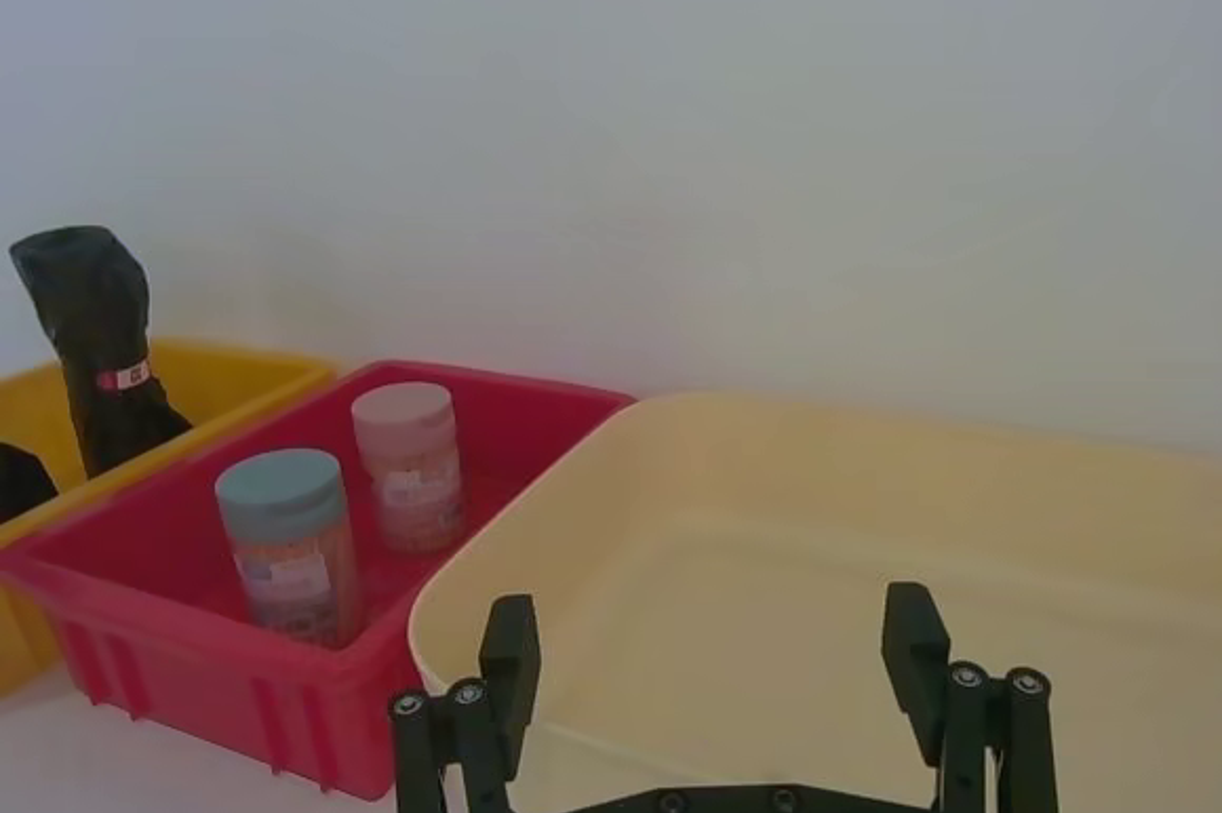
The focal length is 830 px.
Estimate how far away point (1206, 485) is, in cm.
37.8
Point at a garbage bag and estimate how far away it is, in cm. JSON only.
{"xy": [87, 283], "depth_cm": 40.5}
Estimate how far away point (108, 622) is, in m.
0.295
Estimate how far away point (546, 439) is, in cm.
48.5
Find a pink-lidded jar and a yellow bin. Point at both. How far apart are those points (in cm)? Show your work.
Pink-lidded jar: pixel (405, 420), depth ~ 40.6 cm
Yellow bin: pixel (222, 384), depth ~ 53.2 cm
Difference in the image plane ~ 16.3 cm
Depth difference = 53.2 - 40.6 = 12.6 cm
Straight-line distance = sqrt(difference in the image plane**2 + depth difference**2) = sqrt(16.3**2 + 12.6**2) = 20.6 cm
